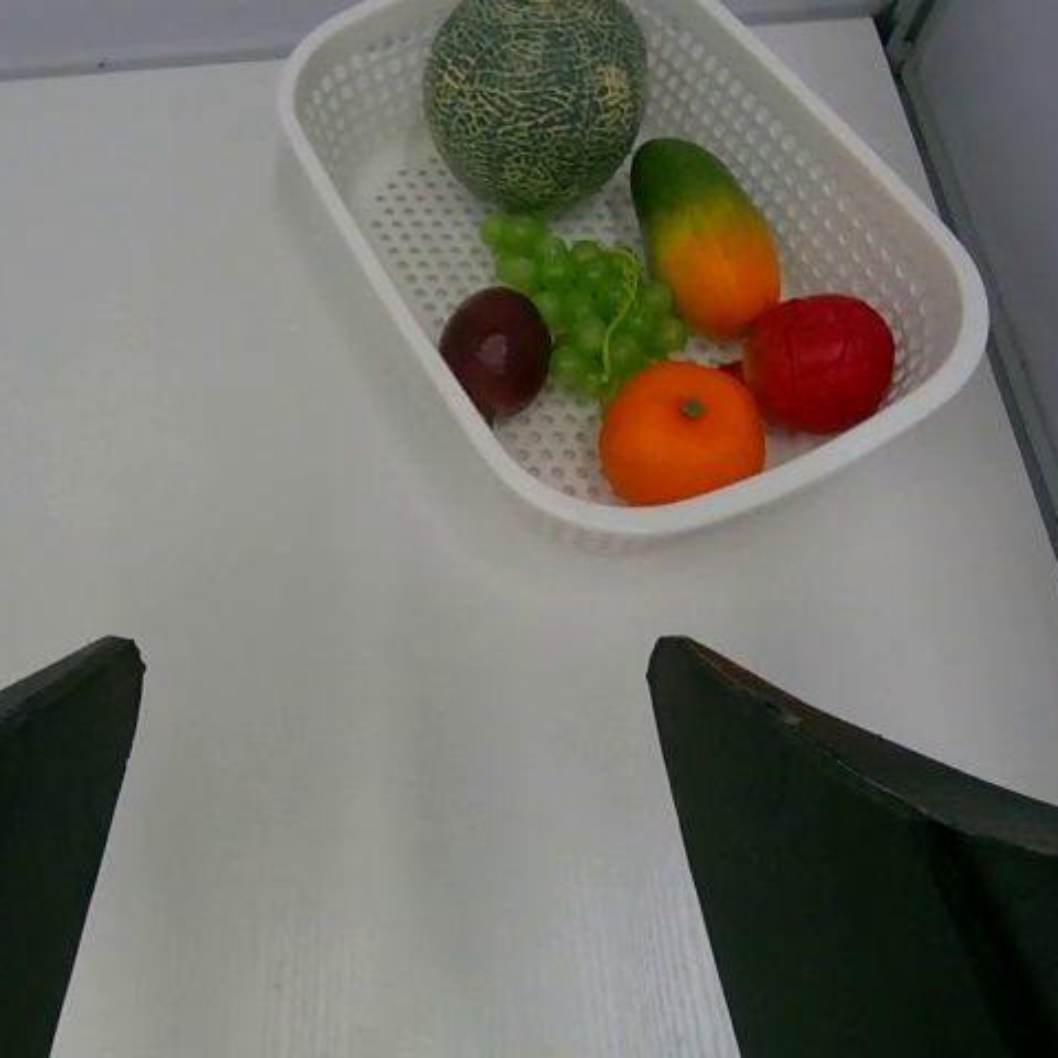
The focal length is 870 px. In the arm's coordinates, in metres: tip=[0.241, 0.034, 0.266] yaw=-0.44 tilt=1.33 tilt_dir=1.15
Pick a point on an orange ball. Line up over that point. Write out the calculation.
Orange ball: pixel (682, 428)
Going straight down, the gripper lands at: (446, 840)
Gap right in the picture ≈ 0.110 m
Gap up in the picture ≈ 0.165 m
Picture right, in the arm's axes = (cos(yaw), sin(yaw)) = (cos(-0.44), sin(-0.44)) = (0.905, -0.426)
Picture up, in the arm's axes = (-sin(yaw), cos(yaw)) = (0.426, 0.905)
Move = gap right × picture right + gap up × picture up = 0.110 × (0.905, -0.426) + 0.165 × (0.426, 0.905) = (0.170, 0.102) m
Target = tip + move = (0.241, 0.034) + (0.170, 0.102) = (0.411, 0.136) m
Distance to move = √(0.170² + 0.102²) = 0.198 m
Lined up before the move (within 0.02 m)? 0.198 ≥ 0.02, so no
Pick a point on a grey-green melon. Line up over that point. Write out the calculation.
Grey-green melon: pixel (534, 82)
Going straight down, the gripper lands at: (446, 840)
Gap right in the picture ≈ 0.054 m
Gap up in the picture ≈ 0.346 m
Picture right, in the arm's axes = (cos(yaw), sin(yaw)) = (cos(-0.44), sin(-0.44)) = (0.905, -0.426)
Picture up, in the arm's axes = (-sin(yaw), cos(yaw)) = (0.426, 0.905)
Move = gap right × picture right + gap up × picture up = 0.054 × (0.905, -0.426) + 0.346 × (0.426, 0.905) = (0.196, 0.290) m
Target = tip + move = (0.241, 0.034) + (0.196, 0.290) = (0.437, 0.324) m
Distance to move = √(0.196² + 0.290²) = 0.350 m
Lined up before the move (within 0.02 m)? 0.350 ≥ 0.02, so no
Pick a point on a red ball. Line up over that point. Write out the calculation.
Red ball: pixel (818, 364)
Going straight down, the gripper lands at: (446, 840)
Gap right in the picture ≈ 0.176 m
Gap up in the picture ≈ 0.195 m
Picture right, in the arm's axes = (cos(yaw), sin(yaw)) = (cos(-0.44), sin(-0.44)) = (0.905, -0.426)
Picture up, in the arm's axes = (-sin(yaw), cos(yaw)) = (0.426, 0.905)
Move = gap right × picture right + gap up × picture up = 0.176 × (0.905, -0.426) + 0.195 × (0.426, 0.905) = (0.242, 0.101) m
Target = tip + move = (0.241, 0.034) + (0.242, 0.101) = (0.483, 0.135) m
Distance to move = √(0.242² + 0.101²) = 0.262 m
Lined up before the move (within 0.02 m)? 0.262 ≥ 0.02, so no
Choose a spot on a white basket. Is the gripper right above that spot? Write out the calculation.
White basket: pixel (858, 232)
Going straight down, the gripper lands at: (446, 840)
Gap right in the picture ≈ 0.210 m
Gap up in the picture ≈ 0.271 m
Picture right, in the arm's axes = (cos(yaw), sin(yaw)) = (cos(-0.44), sin(-0.44)) = (0.905, -0.426)
Picture up, in the arm's axes = (-sin(yaw), cos(yaw)) = (0.426, 0.905)
Move = gap right × picture right + gap up × picture up = 0.210 × (0.905, -0.426) + 0.271 × (0.426, 0.905) = (0.305, 0.156) m
Target = tip + move = (0.241, 0.034) + (0.305, 0.156) = (0.546, 0.190) m
Distance to move = √(0.305² + 0.156²) = 0.343 m
Lined up (within 0.02 m)? 0.343 ≥ 0.02, so no
